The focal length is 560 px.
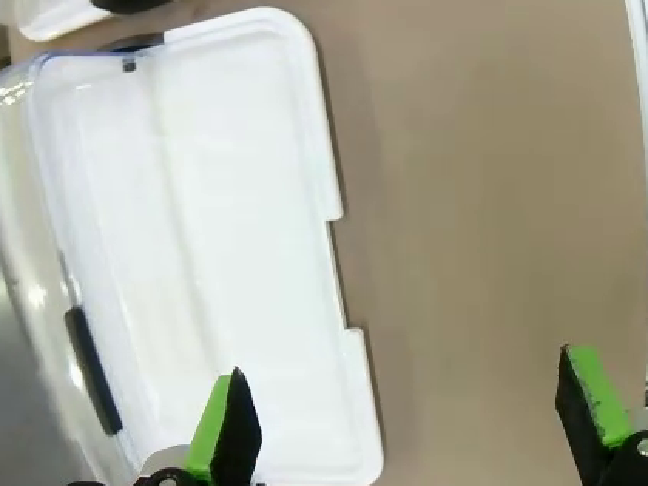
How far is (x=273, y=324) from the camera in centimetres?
51.3

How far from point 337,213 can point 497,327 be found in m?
0.174

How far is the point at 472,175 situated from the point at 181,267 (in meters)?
0.280

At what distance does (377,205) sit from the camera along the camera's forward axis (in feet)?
1.527

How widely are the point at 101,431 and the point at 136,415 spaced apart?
0.240 meters

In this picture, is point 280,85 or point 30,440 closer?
point 280,85

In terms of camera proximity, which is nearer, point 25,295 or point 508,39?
point 25,295

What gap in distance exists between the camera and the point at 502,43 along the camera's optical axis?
1.325 ft

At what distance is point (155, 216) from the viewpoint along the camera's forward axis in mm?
513

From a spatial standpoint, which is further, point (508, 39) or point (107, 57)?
point (107, 57)

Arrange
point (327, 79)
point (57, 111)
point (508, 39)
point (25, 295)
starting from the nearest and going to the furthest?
point (25, 295) → point (508, 39) → point (327, 79) → point (57, 111)

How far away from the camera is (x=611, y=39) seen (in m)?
0.380

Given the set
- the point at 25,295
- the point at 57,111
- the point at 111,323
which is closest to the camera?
the point at 25,295

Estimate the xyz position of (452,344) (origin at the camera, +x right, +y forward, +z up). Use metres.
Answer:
(0.114, 0.485, -0.092)

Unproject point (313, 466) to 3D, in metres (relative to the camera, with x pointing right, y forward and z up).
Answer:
(-0.012, 0.543, -0.229)

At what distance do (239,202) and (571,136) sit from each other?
0.938ft

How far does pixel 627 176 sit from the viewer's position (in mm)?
408

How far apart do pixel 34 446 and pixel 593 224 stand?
2.385 m

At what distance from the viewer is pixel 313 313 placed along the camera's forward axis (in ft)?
1.638

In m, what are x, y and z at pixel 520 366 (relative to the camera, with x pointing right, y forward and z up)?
(0.176, 0.477, -0.113)

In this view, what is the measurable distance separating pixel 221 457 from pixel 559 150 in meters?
0.385

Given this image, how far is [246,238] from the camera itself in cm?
49.5

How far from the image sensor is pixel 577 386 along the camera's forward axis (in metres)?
0.121
